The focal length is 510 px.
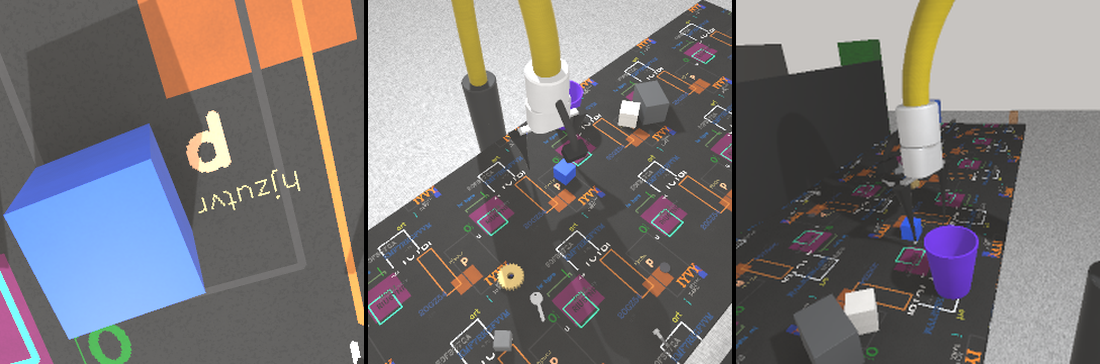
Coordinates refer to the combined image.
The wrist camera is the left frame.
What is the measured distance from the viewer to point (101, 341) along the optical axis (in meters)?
0.16

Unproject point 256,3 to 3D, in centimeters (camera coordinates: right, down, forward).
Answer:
(1.8, -4.4, 12.7)

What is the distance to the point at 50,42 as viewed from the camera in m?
0.13

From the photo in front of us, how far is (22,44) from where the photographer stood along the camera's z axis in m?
0.12

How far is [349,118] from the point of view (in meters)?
0.14

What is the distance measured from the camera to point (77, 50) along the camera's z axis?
127 mm

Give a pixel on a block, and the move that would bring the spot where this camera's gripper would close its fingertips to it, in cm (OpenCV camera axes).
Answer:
(106, 234), offset (-1.5, -3.6, -2.8)

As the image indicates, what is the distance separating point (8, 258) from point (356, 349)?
11.0 centimetres

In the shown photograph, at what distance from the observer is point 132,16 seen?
0.12m

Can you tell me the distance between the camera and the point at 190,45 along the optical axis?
0.423 ft

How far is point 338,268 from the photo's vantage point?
15.3cm

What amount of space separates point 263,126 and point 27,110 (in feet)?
0.21

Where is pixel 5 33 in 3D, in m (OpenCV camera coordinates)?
(-0.044, -0.038, 0.124)
